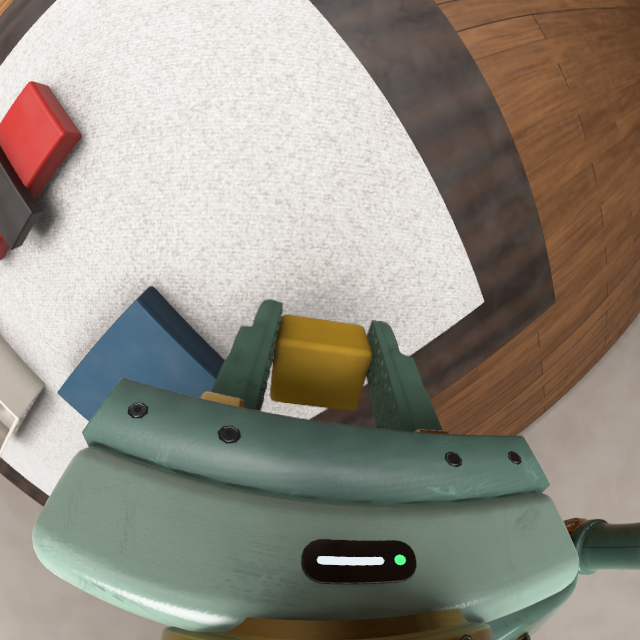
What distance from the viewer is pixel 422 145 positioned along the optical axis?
0.819 feet

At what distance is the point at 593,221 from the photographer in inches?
45.64

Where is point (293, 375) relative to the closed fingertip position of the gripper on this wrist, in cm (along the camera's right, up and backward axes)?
(-1.4, -2.1, 1.7)

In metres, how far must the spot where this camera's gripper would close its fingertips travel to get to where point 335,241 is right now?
0.145

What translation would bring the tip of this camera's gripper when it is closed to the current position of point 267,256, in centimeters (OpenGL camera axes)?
(-5.0, 6.2, -11.9)

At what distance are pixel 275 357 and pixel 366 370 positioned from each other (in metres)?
0.042

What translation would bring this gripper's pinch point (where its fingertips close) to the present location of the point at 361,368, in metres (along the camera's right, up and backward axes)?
(0.017, -0.018, 0.018)

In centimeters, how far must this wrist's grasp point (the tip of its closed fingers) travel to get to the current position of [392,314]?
18.4

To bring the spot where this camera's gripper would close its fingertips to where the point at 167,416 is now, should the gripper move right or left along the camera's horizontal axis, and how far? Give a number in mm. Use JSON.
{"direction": "left", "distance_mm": 34}

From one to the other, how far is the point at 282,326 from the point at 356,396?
4.9 cm

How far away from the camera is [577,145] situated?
37.55 inches

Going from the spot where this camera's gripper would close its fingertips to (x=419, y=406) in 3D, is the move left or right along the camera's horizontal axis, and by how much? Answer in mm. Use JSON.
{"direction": "right", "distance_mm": 31}

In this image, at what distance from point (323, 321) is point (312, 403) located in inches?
1.62

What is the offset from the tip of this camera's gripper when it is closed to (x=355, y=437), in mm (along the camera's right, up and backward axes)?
(6, -22, 90)

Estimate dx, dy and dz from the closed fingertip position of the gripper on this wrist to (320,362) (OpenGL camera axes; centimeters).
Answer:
(-0.2, -1.5, 2.0)

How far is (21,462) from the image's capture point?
34.6 cm

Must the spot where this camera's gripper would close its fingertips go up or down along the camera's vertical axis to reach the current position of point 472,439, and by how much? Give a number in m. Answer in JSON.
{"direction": "down", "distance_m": 0.027}

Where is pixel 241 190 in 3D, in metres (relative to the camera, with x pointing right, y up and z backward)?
(-0.068, 0.112, -0.241)

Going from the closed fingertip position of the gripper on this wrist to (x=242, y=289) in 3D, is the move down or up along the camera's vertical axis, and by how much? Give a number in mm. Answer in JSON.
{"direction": "up", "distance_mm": 33}

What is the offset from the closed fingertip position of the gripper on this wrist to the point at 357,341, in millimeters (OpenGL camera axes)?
(15, -6, 14)
